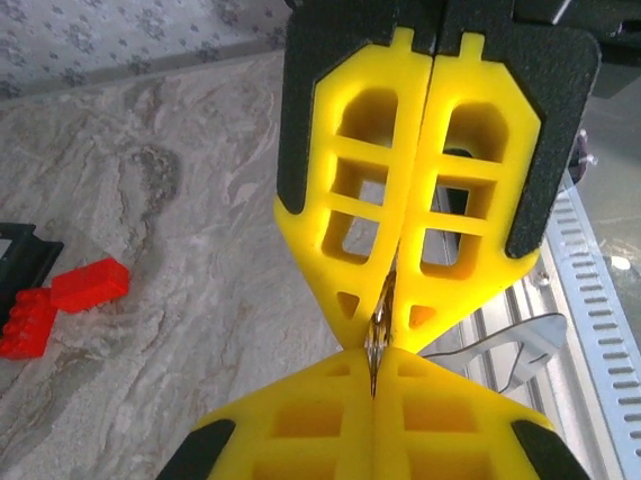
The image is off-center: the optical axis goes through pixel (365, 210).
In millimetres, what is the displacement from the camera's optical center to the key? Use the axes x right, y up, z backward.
(3, -23, -91)
